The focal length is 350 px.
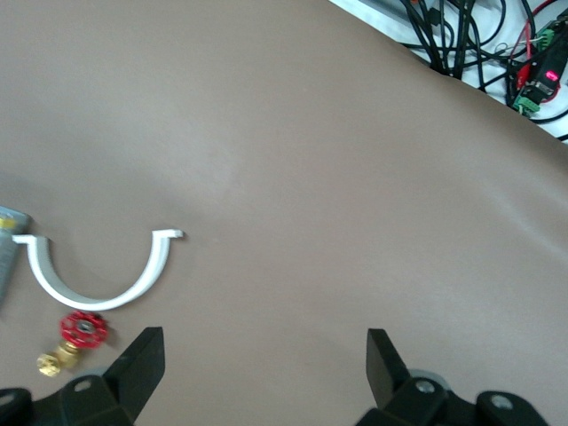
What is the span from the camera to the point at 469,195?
0.41m

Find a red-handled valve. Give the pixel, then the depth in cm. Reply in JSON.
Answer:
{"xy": [76, 337], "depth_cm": 38.0}

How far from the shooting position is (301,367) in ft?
1.35

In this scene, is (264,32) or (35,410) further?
(264,32)

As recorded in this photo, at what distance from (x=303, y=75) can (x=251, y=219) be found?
19.1 centimetres

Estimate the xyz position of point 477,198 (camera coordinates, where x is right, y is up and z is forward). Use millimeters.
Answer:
(231, 22, 413)

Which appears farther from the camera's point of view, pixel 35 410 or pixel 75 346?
pixel 75 346

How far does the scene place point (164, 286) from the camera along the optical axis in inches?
16.64

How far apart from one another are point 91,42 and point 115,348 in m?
0.39

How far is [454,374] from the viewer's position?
0.41 m

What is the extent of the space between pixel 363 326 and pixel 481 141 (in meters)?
0.27

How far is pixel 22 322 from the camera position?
0.43m

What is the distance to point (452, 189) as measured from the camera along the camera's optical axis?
41.5cm

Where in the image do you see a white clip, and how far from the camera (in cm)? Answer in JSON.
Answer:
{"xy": [100, 303], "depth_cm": 40.5}

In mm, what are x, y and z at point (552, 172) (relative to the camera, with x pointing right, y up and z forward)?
(316, 53, 405)

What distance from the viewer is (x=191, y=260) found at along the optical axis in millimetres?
423

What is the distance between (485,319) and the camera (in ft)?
1.33

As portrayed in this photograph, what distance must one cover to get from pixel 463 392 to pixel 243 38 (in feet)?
1.67
